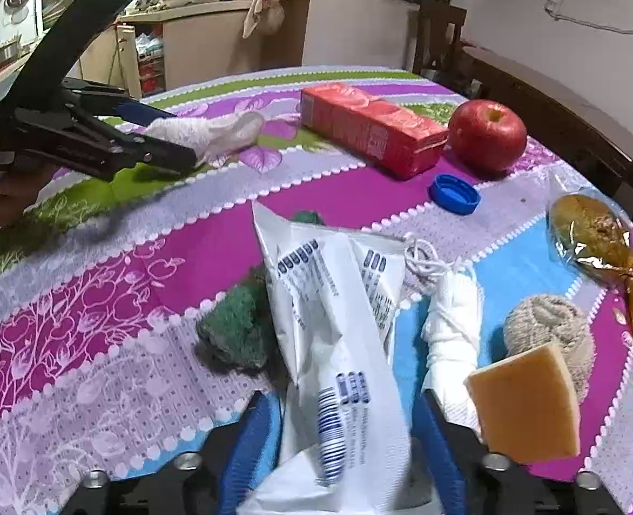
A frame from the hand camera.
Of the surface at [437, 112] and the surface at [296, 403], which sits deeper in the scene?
surface at [437, 112]
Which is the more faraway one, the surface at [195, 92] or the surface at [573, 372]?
surface at [195, 92]
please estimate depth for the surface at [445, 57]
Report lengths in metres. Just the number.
1.726
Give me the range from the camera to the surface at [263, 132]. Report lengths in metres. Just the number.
0.299
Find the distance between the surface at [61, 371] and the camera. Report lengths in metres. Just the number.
0.125
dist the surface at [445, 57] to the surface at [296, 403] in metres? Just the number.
2.256
